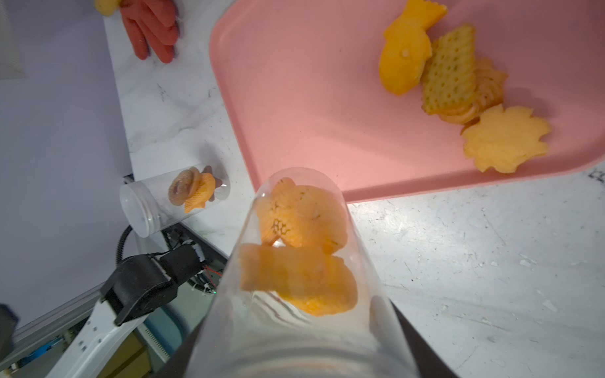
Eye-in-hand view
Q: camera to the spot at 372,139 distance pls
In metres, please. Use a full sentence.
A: The camera sees the spot at 372,139 at a depth of 0.205 m.
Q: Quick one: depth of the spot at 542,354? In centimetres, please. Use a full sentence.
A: From the lens, the spot at 542,354 is about 19.0 cm away.
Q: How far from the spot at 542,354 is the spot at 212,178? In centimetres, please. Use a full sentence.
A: The estimated distance from the spot at 542,354 to the spot at 212,178 is 38.6 cm.
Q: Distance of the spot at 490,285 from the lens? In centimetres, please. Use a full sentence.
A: From the viewpoint of this photo, the spot at 490,285 is 19.5 cm away.
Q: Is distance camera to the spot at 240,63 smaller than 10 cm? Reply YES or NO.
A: NO
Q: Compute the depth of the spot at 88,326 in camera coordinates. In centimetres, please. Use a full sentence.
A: The range from the camera to the spot at 88,326 is 34.6 cm.
